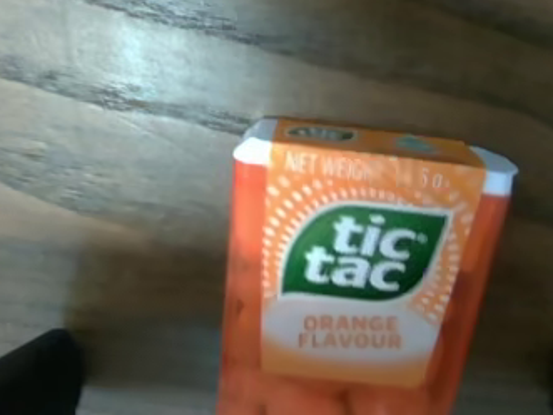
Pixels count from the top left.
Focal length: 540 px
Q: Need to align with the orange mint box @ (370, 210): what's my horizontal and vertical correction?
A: Right by 9 mm / up by 37 mm
